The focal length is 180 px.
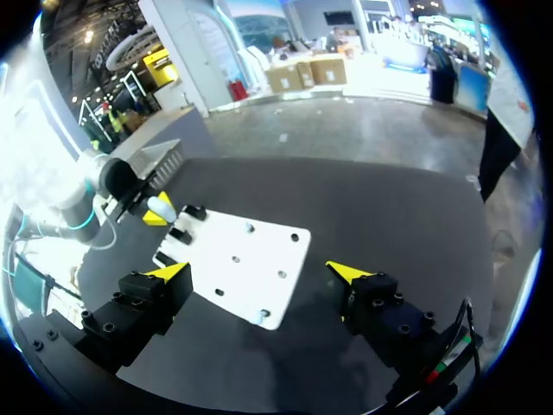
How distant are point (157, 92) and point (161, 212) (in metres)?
4.869

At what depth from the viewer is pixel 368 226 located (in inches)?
9.85

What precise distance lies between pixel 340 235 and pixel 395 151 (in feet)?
4.913

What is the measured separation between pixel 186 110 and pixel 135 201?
1.201 metres

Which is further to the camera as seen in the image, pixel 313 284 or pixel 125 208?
pixel 125 208

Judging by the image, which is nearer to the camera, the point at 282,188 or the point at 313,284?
the point at 313,284

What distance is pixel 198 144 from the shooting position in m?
1.279

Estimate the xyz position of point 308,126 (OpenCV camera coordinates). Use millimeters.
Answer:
(478, -845, 1907)

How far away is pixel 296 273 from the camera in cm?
23.9

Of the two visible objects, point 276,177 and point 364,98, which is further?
point 364,98

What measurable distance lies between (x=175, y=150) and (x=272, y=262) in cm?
48.7

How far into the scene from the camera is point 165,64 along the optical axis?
3336 millimetres

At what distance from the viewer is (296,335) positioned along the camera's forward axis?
18.7cm

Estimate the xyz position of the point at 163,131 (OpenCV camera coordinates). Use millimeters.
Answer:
(-669, -459, 1007)

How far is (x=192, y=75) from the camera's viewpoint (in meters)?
2.664

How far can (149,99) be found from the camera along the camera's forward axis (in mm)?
3633

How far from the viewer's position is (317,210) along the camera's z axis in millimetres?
303
